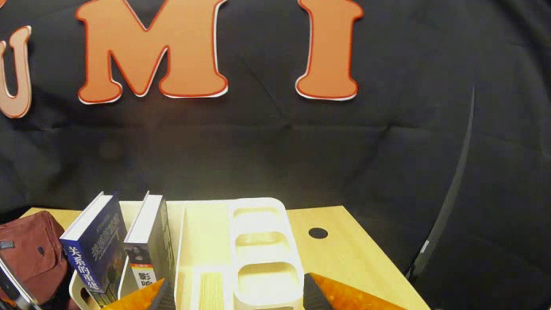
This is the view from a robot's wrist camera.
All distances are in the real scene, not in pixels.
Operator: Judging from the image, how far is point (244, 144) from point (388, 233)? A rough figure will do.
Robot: 70 cm
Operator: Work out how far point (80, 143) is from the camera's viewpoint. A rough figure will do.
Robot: 54 cm
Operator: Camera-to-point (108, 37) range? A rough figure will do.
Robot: 43 cm
